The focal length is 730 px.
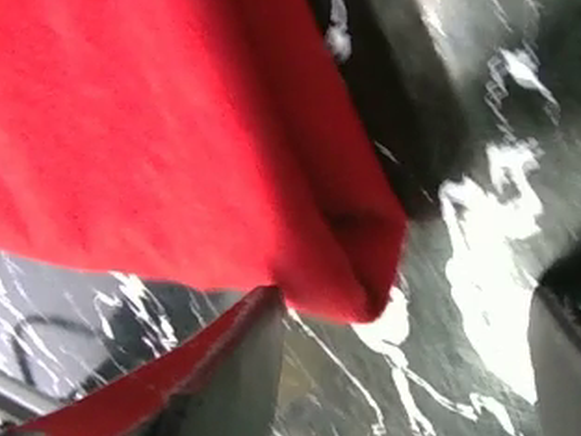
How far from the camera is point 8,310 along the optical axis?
439mm

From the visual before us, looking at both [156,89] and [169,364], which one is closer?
[169,364]

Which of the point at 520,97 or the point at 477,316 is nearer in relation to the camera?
the point at 520,97

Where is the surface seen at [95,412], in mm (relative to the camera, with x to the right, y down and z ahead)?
(-22, 22, 89)

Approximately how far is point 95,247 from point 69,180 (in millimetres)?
26

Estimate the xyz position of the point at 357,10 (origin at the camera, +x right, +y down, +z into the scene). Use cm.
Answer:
(1.2, -3.7, 12.7)

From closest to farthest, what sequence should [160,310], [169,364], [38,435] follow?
1. [38,435]
2. [169,364]
3. [160,310]

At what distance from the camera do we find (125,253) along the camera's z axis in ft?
0.684

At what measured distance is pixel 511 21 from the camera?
0.354ft

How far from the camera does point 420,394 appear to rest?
20.2 centimetres

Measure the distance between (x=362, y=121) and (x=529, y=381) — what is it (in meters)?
0.074

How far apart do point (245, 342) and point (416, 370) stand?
89mm

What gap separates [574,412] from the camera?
0.341 ft

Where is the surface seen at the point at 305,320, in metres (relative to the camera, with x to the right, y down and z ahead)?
(0.005, 0.030, 0.216)

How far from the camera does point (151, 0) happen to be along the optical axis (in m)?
0.129

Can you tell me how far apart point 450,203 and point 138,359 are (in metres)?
0.236

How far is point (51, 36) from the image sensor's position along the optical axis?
6.41 inches

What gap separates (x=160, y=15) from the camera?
12.9cm

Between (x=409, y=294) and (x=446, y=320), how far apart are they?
0.011 meters

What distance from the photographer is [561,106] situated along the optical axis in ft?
0.366

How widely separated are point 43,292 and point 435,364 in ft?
0.777

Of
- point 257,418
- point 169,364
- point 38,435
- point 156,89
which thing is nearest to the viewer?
point 38,435

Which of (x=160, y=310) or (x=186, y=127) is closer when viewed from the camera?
(x=186, y=127)
